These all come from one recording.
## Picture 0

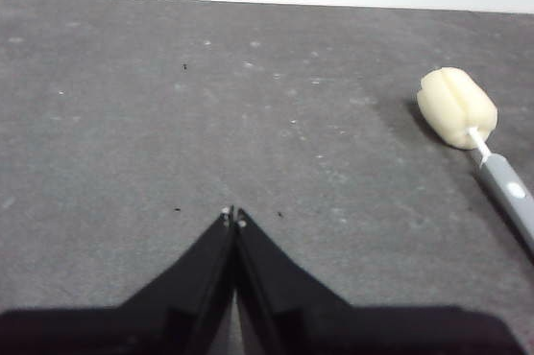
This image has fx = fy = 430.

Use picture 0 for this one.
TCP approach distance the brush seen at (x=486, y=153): 9 inches
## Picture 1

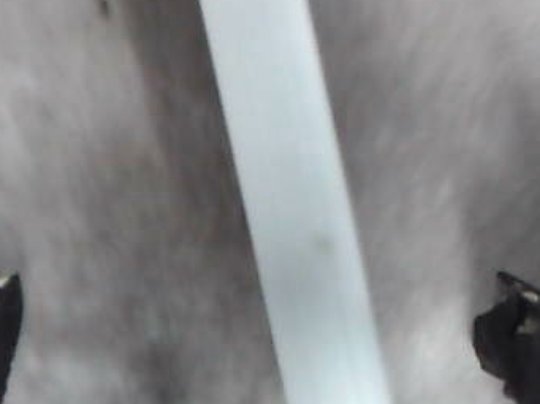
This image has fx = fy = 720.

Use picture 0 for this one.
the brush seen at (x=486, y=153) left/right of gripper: right
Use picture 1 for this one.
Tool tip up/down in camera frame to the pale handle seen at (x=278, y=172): up
